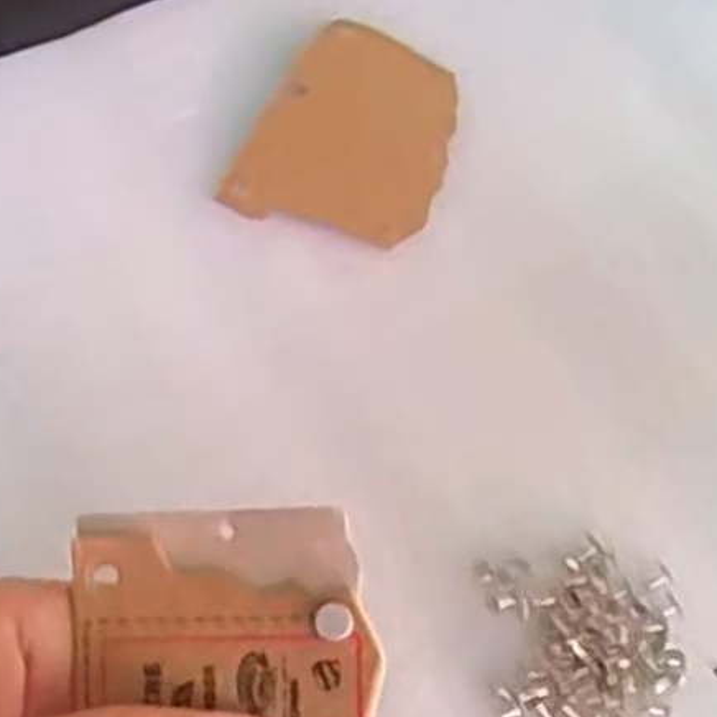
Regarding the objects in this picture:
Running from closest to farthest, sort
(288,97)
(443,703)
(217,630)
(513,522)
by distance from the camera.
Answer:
(217,630) → (443,703) → (513,522) → (288,97)

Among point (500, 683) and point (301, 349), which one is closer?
point (500, 683)

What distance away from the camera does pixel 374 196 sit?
36.0cm

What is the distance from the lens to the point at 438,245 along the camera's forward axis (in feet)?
1.176

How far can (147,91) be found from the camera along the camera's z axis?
1.198ft

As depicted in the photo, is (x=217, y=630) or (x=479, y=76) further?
(x=479, y=76)

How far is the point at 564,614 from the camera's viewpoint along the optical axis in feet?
0.973

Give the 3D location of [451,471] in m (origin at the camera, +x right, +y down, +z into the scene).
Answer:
(0.024, 0.030, 0.320)

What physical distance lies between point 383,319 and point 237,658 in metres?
0.151

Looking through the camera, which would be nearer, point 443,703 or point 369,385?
point 443,703

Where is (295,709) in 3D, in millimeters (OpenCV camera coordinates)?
(-11, 63, 209)

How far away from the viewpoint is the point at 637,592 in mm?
305

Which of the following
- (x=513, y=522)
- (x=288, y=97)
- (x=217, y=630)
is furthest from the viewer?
(x=288, y=97)

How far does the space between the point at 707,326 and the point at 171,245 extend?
6.05 inches

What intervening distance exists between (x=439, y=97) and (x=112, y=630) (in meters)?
0.222

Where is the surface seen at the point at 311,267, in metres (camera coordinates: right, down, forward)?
(-0.014, -0.026, 0.350)

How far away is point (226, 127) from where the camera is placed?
36.5 centimetres

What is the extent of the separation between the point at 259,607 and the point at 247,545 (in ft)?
0.039

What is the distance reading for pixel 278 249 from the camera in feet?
1.150

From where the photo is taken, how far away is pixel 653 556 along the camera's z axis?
0.311 metres

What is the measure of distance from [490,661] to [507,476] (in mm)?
53

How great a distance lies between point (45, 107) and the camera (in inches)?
14.08

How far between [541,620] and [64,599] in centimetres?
12.9
